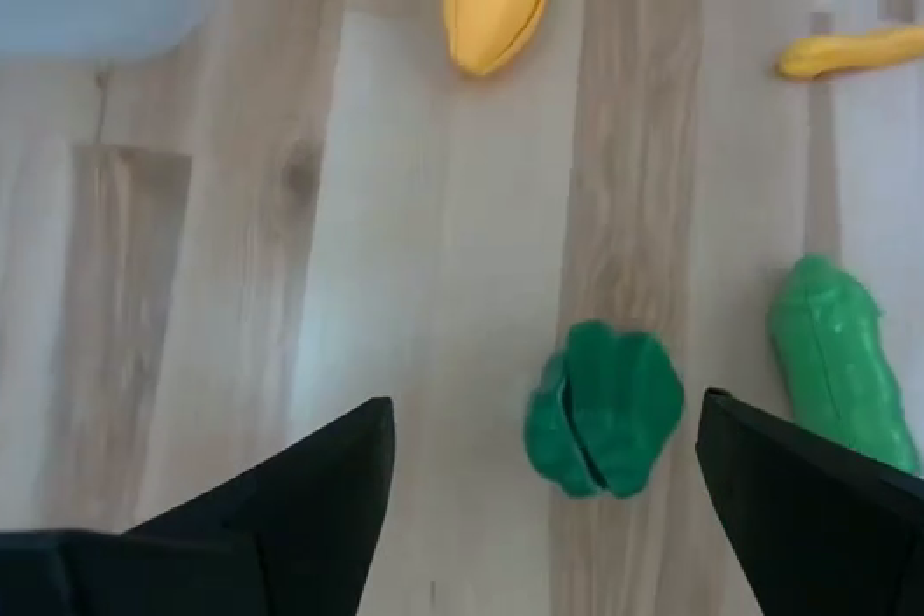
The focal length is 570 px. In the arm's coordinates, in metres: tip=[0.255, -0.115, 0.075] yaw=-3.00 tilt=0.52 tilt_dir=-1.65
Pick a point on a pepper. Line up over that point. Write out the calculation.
Pepper: pixel (604, 406)
Spot straight below the gripper: (490, 415)
Gap right in the image ~ 0.026 m
Gap up in the image ~ 0.002 m
Image right, in the arm's axes = (cos(yaw), sin(yaw)) = (cos(-3.00), sin(-3.00)) = (-0.990, -0.141)
Image up, in the arm's axes = (-sin(yaw), cos(yaw)) = (0.141, -0.990)
Move = gap right * image right + gap up * image up = 0.026 * (-0.990, -0.141) + 0.002 * (0.141, -0.990) = (-0.025, -0.006) m
New position = tip + move = (0.255, -0.115) + (-0.025, -0.006) = (0.230, -0.121) m
Length of the move = sqrt((-0.025)**2 + (-0.006)**2) = 0.026 m
Lined up already (within 0.02 m)? 0.026 >= 0.02, so no
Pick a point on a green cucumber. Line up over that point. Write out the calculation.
Green cucumber: pixel (837, 361)
Spot straight below the gripper: (490, 415)
Gap right in the image ~ 0.108 m
Gap up in the image ~ 0.016 m
Image right, in the arm's axes = (cos(yaw), sin(yaw)) = (cos(-3.00), sin(-3.00)) = (-0.990, -0.141)
Image up, in the arm's axes = (-sin(yaw), cos(yaw)) = (0.141, -0.990)
Move = gap right * image right + gap up * image up = 0.108 * (-0.990, -0.141) + 0.016 * (0.141, -0.990) = (-0.105, -0.031) m
New position = tip + move = (0.255, -0.115) + (-0.105, -0.031) = (0.150, -0.146) m
Length of the move = sqrt((-0.105)**2 + (-0.031)**2) = 0.109 m
Lined up already (within 0.02 m)? 0.109 >= 0.02, so no
